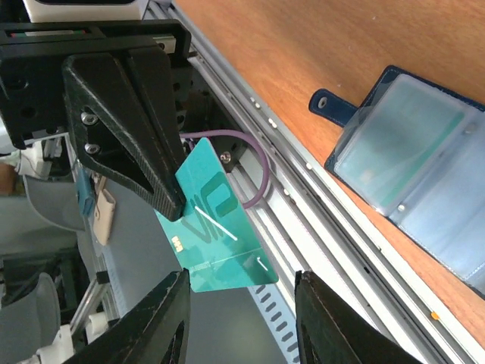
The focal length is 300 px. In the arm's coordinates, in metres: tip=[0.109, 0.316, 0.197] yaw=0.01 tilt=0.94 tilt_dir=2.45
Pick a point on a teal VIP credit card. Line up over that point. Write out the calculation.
Teal VIP credit card: pixel (214, 242)
Going straight down, the gripper lands at: (257, 281)
Error right in the picture ≈ -0.023 m
Error up in the picture ≈ 0.011 m
Picture right, in the arm's axes = (cos(yaw), sin(yaw)) = (cos(0.01), sin(0.01)) = (1.000, 0.010)
Picture up, in the arm's axes = (-sin(yaw), cos(yaw)) = (-0.010, 1.000)
Move = error right · picture right + error up · picture up = -0.023 · (1.000, 0.010) + 0.011 · (-0.010, 1.000) = (-0.023, 0.011) m
New position = tip + move = (0.109, 0.316) + (-0.023, 0.011) = (0.086, 0.327) m
Length of the move = √((-0.023)² + 0.011²) = 0.025 m
Lined up already (within 0.02 m)? 0.025 ≥ 0.02, so no
